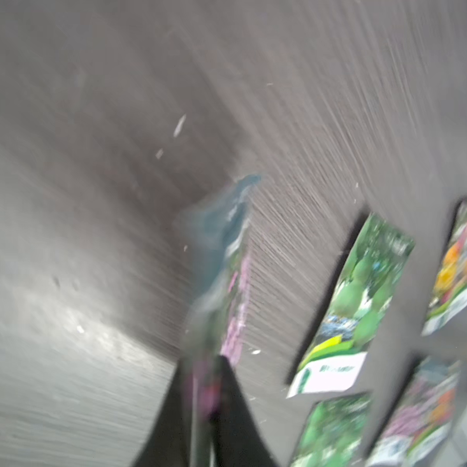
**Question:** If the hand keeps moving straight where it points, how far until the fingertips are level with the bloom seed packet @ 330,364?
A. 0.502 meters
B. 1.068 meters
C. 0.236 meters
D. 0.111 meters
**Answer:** D. 0.111 meters

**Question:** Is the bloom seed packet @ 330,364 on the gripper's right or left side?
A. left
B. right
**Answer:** B. right

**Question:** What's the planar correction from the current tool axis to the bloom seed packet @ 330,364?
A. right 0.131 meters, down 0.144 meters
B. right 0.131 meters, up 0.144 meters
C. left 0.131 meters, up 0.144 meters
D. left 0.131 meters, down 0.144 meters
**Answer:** A. right 0.131 meters, down 0.144 meters

